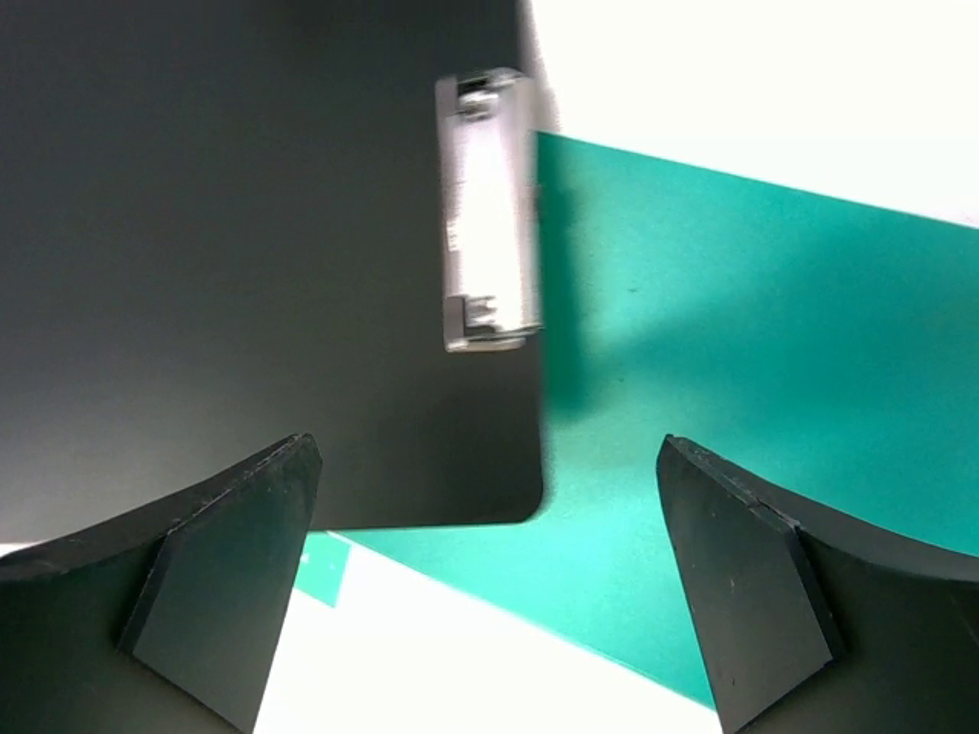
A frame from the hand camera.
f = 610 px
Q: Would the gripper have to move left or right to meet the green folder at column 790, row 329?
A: Right.
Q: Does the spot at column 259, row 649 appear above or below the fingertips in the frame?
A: Below.
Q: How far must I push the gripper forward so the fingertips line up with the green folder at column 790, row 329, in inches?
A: Around 2.5 inches.
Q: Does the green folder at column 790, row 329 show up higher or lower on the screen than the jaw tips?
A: Higher.
